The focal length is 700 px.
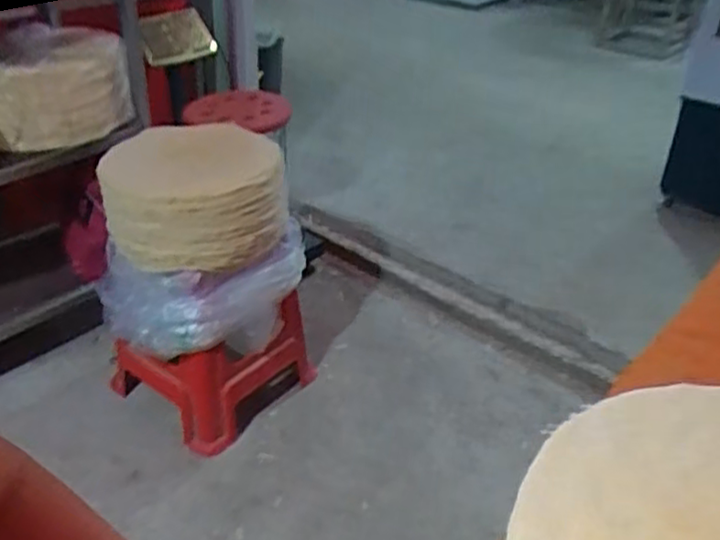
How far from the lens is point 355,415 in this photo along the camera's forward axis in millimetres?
1852

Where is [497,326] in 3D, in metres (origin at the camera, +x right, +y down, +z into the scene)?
(0.406, 0.166, 2.059)

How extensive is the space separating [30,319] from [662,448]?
1.80 m

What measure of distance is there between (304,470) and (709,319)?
1166 millimetres

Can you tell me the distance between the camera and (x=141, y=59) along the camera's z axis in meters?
1.87

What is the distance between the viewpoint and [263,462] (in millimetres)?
1670

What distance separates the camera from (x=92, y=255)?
6.136 feet

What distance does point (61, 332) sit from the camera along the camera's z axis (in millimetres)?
1911

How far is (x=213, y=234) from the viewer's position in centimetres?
145.4

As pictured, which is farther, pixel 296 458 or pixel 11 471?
pixel 296 458

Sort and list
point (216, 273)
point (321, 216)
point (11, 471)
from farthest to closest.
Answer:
point (321, 216), point (216, 273), point (11, 471)

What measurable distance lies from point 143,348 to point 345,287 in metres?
0.90

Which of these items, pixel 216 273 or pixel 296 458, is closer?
pixel 216 273

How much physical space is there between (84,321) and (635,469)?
1.67m

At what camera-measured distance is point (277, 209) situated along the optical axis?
145.3 centimetres

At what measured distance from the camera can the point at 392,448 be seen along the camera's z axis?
5.691 feet

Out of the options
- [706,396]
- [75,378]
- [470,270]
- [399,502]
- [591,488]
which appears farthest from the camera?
[470,270]

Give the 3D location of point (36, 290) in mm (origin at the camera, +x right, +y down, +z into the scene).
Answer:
(-895, 57, 1933)

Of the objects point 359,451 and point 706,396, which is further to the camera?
point 359,451

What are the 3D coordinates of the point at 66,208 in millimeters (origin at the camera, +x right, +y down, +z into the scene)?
(-796, -168, 1896)

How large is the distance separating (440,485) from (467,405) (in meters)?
0.25

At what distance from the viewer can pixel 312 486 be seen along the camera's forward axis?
159.7 cm

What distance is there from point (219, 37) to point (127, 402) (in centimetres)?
121.7
